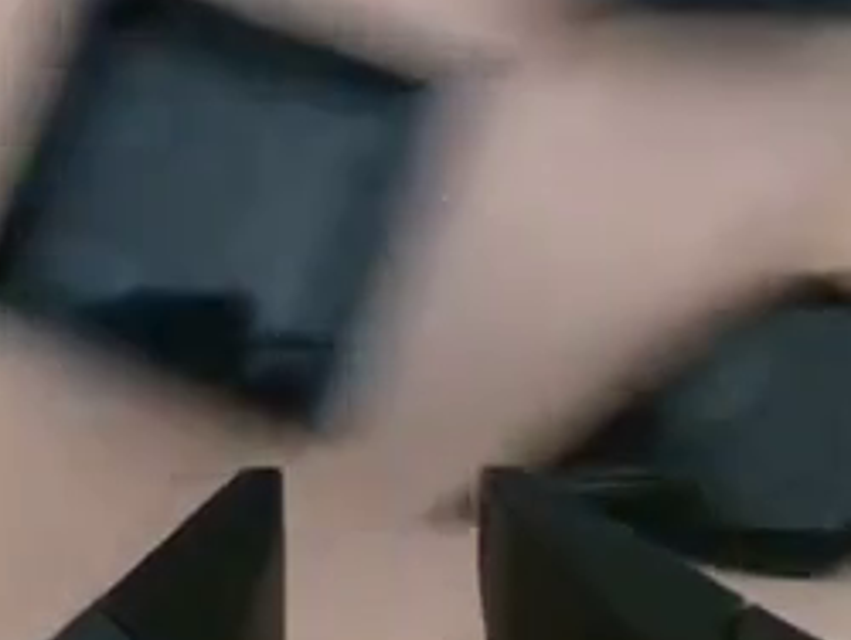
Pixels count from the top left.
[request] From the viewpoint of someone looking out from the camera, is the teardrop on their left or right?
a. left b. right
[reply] b.
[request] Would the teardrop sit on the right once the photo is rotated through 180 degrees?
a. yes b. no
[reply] b.
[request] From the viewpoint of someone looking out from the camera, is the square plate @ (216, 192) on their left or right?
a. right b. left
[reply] b.
